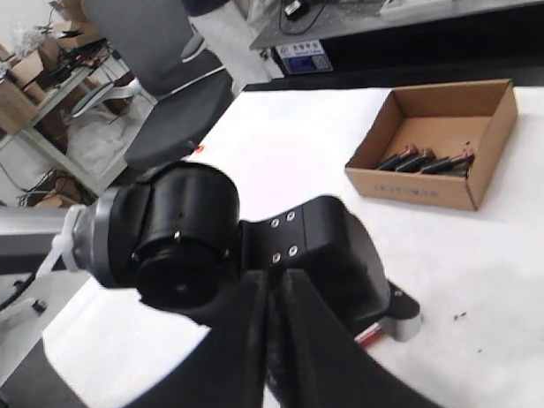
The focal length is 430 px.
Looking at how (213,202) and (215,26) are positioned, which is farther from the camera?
(215,26)

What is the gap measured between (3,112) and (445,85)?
201.2cm

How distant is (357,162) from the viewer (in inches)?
21.38

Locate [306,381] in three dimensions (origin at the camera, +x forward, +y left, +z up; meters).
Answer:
(0.071, -0.005, -0.028)

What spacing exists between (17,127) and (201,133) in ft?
3.31

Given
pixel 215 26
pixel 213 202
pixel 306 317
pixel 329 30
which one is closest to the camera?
pixel 306 317

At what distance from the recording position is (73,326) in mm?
716

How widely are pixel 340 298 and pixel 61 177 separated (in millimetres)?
2566

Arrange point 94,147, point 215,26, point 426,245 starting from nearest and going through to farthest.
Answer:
point 426,245 < point 215,26 < point 94,147

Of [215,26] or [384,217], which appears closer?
[384,217]

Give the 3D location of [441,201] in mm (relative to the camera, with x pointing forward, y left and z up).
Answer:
(483, -188, 3)

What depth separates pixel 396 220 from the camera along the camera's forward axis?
1.679 ft

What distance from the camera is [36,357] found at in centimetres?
71.6

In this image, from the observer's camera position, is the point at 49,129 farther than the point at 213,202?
Yes

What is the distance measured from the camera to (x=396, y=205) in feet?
1.72

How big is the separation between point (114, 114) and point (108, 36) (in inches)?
38.45

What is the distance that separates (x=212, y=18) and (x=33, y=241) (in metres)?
0.88

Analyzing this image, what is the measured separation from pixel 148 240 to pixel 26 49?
2441 mm

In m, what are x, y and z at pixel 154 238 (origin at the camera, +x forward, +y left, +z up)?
(0.224, 0.061, -0.018)

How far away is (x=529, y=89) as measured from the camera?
0.53 meters

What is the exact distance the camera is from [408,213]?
0.51 metres

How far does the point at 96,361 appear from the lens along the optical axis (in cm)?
63.2

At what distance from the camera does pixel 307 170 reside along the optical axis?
2.147 feet
